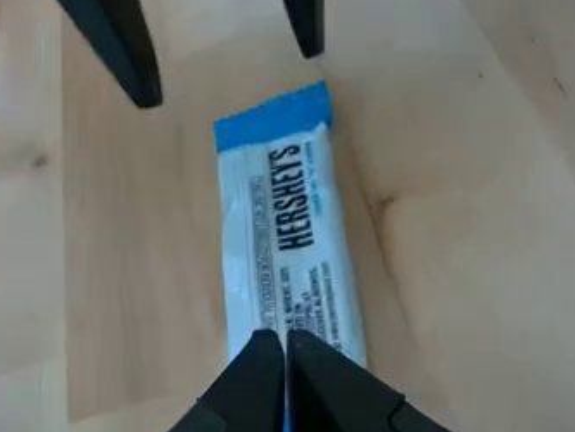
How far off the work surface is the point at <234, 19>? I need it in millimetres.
roughly 0 mm

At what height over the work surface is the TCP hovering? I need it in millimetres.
roughly 18 mm

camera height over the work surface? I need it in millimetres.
roughly 120 mm

